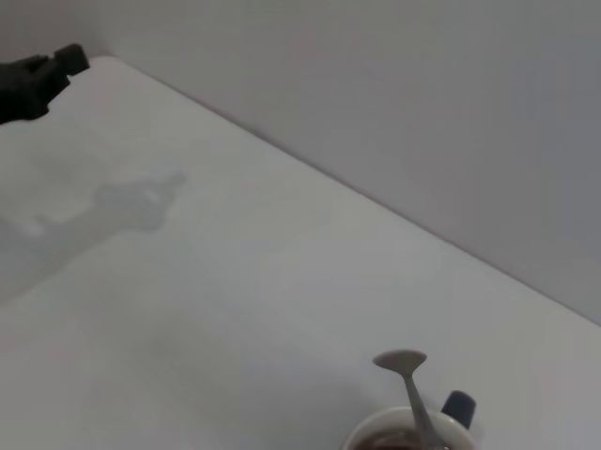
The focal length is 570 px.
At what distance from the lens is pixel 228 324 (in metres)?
0.457

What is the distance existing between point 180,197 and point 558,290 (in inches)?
14.02

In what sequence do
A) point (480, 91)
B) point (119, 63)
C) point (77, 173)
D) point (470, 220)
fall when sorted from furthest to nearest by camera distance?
point (119, 63) > point (77, 173) > point (470, 220) > point (480, 91)

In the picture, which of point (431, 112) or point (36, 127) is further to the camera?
point (36, 127)

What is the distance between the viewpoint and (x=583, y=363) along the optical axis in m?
0.437

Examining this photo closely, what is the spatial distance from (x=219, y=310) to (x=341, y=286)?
105mm

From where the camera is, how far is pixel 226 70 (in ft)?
1.920

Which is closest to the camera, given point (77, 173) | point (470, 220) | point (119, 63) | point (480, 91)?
point (480, 91)

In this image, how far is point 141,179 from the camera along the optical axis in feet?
1.939

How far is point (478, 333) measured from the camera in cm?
45.6

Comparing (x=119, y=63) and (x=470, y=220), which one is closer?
(x=470, y=220)

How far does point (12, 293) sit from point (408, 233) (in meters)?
0.348

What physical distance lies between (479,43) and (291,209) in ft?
0.807

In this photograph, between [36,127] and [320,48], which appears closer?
[320,48]

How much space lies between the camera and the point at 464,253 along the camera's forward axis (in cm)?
51.7

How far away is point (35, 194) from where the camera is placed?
57.0 centimetres

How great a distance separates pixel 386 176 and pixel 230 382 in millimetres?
228

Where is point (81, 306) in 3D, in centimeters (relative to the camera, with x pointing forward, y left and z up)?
(46.9, 18.4, -6.5)

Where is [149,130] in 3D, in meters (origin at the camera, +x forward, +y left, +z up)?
(0.655, 0.180, 0.110)

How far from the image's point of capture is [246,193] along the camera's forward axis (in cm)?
57.6

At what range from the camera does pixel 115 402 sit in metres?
0.407

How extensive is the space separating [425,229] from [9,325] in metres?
0.362

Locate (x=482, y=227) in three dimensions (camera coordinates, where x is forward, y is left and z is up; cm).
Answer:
(47.8, -14.7, -0.1)
